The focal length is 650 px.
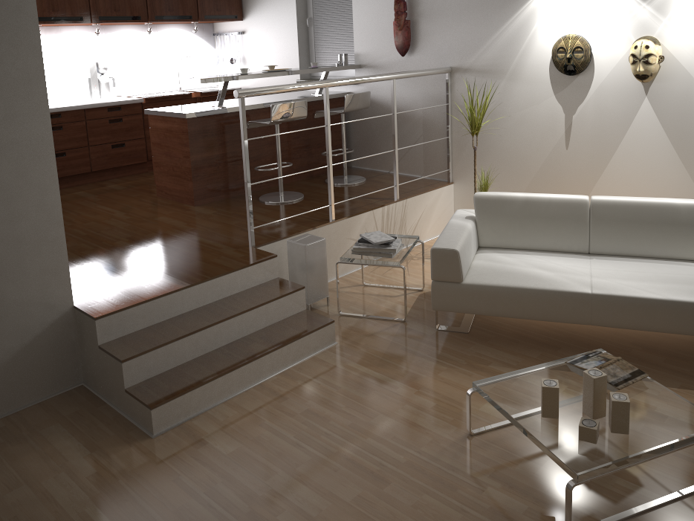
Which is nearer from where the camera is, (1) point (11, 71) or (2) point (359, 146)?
(1) point (11, 71)

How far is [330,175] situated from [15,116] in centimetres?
223

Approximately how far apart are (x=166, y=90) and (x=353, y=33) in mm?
2334

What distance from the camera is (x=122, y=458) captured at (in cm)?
309

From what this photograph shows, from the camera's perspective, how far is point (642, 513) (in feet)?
8.62

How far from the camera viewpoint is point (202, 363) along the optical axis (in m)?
3.56

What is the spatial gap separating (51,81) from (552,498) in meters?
6.14

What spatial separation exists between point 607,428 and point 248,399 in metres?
1.73

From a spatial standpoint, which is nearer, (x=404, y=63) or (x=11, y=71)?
(x=11, y=71)

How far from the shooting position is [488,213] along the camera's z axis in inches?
169

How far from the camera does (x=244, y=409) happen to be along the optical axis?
3.41 meters

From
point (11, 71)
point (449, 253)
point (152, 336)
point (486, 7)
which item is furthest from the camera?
point (486, 7)

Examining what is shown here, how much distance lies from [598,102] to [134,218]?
3705 millimetres

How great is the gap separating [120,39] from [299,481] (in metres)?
5.80

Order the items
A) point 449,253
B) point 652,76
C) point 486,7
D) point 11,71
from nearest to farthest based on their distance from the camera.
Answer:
point 11,71 < point 449,253 < point 652,76 < point 486,7

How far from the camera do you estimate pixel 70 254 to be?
4405mm

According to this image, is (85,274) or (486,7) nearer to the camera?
(85,274)

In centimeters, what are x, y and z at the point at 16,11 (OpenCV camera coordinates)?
(-160, -119, 300)

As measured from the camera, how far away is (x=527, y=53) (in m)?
5.03

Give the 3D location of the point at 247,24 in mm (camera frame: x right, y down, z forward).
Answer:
(-1170, -2756, 7321)

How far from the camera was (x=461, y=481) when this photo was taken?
2.84m

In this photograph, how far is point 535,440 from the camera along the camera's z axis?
266 centimetres

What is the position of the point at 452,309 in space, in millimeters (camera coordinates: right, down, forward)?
(620, 279, 3902)
